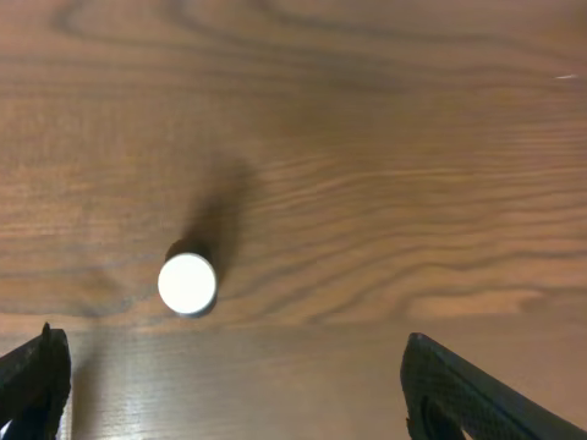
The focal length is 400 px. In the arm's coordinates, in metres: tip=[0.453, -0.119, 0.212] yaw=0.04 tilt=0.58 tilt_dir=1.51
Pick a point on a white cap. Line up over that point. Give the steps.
White cap: pixel (187, 275)
Where the gripper would land: (217, 303)
Error right in the image ≈ -0.018 m
Error up in the image ≈ 0.021 m
Image right, in the arm's axes = (cos(yaw), sin(yaw)) = (cos(0.04), sin(0.04)) = (0.999, 0.040)
Image up, in the arm's axes = (-sin(yaw), cos(yaw)) = (-0.040, 0.999)
Move = error right × image right + error up × image up = -0.018 × (0.999, 0.040) + 0.021 × (-0.040, 0.999) = (-0.019, 0.020) m
Goal = tip + move = (0.453, -0.119) + (-0.019, 0.020) = (0.434, -0.099) m
Distance to move = √((-0.019)² + 0.020²) = 0.028 m
Lined up already (within 0.02 m)? 0.028 ≥ 0.02, so no
